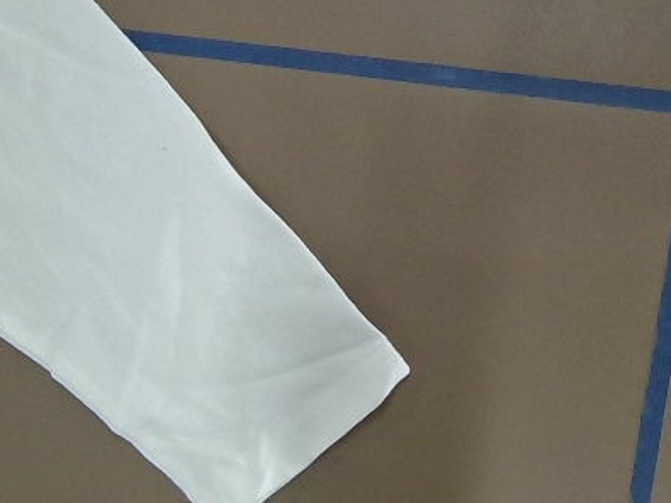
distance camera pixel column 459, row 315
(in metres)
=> Looks like 0.371 metres.
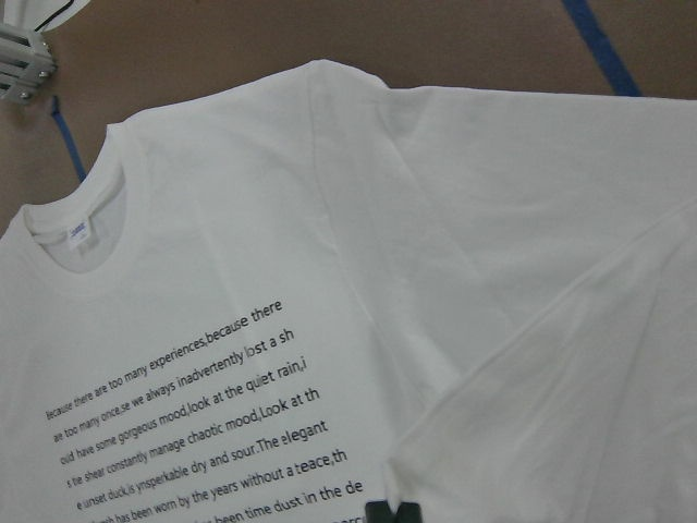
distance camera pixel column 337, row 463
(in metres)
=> Looks like 0.349 metres.
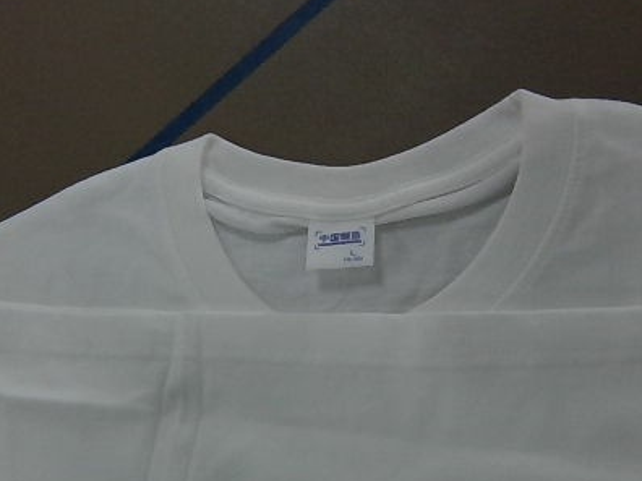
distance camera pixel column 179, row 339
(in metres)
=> Looks like 0.346 metres.
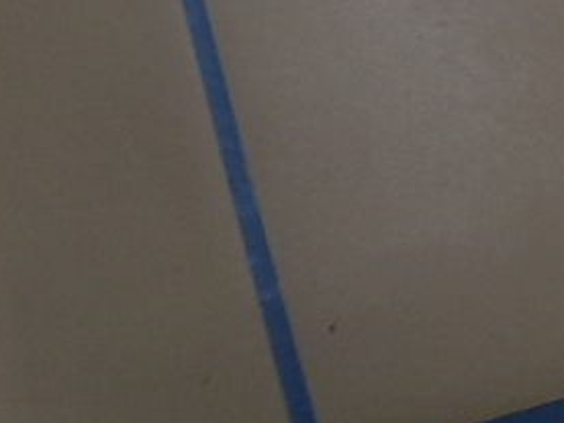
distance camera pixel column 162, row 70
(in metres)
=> Looks like 0.426 metres.
